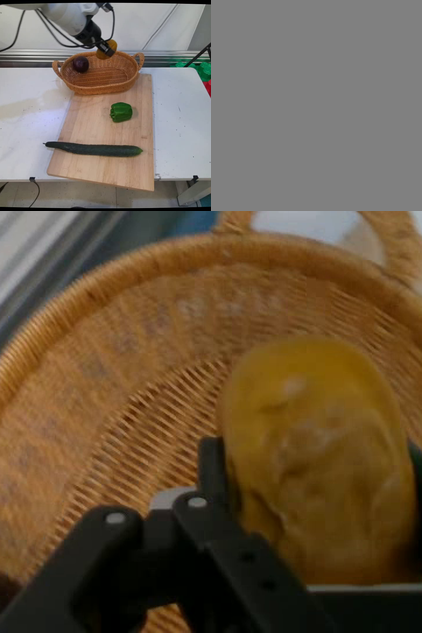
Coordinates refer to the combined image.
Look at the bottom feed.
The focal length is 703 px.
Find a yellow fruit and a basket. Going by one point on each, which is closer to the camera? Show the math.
Yellow fruit: at (315, 460), depth ≈ 14.8 cm
Basket: at (96, 424), depth ≈ 42.6 cm
Compare the depths: 14.8 < 42.6
Closer: yellow fruit
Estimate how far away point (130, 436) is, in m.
0.423
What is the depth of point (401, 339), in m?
0.370
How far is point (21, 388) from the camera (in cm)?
39.3
